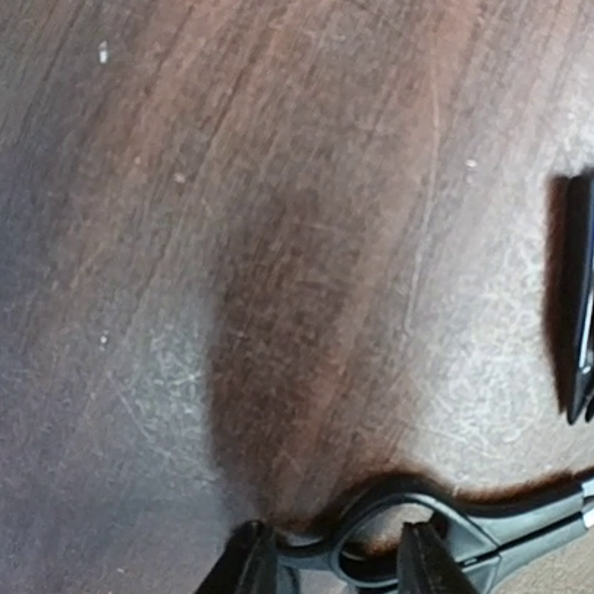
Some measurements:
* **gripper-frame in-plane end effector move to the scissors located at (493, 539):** 3.6 centimeters right, 0.8 centimeters down
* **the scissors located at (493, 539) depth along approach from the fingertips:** 0.6 centimeters
